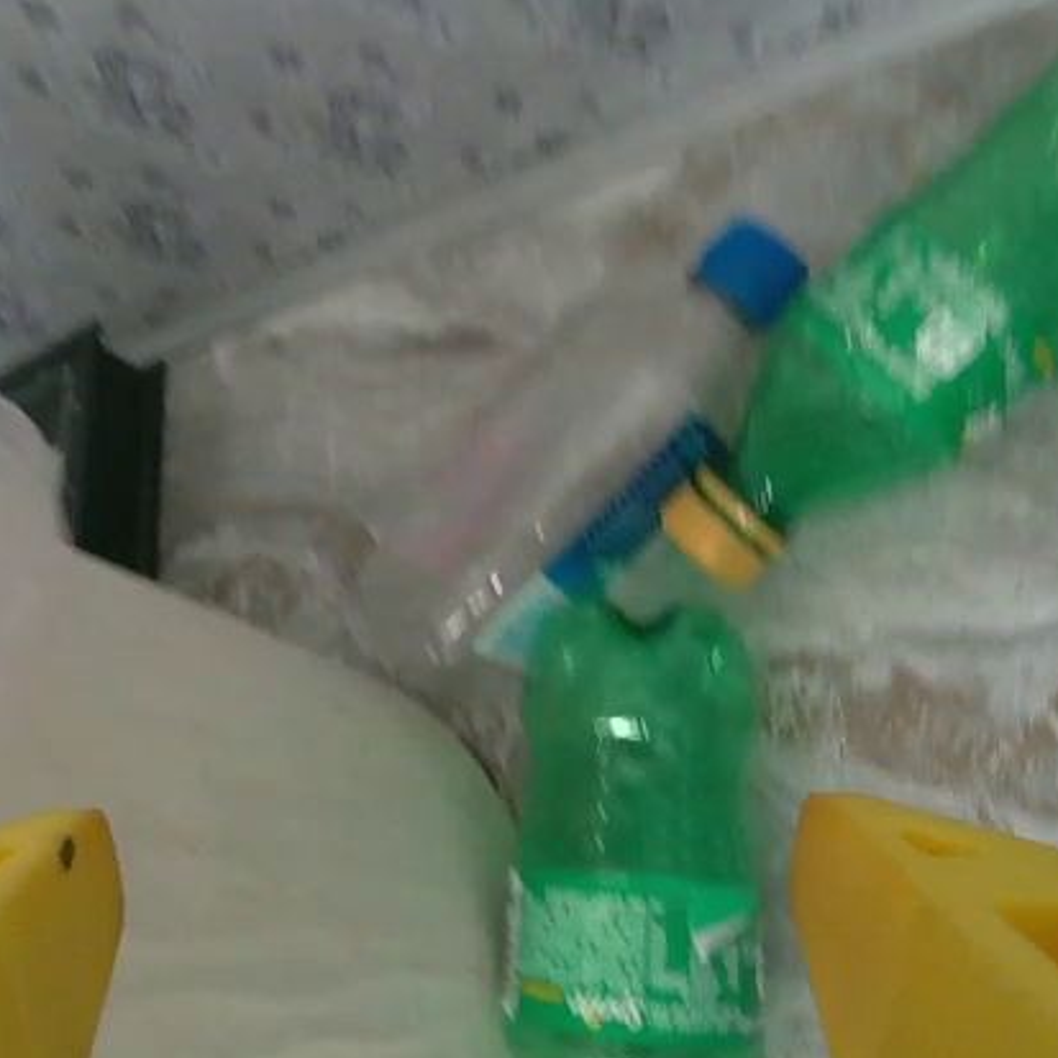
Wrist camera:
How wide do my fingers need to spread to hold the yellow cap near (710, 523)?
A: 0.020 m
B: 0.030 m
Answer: A: 0.020 m
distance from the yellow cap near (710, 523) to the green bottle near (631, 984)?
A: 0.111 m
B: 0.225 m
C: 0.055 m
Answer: A: 0.111 m
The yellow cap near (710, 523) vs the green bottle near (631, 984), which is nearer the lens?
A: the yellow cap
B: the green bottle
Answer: B: the green bottle
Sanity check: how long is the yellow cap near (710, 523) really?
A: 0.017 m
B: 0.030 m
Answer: B: 0.030 m
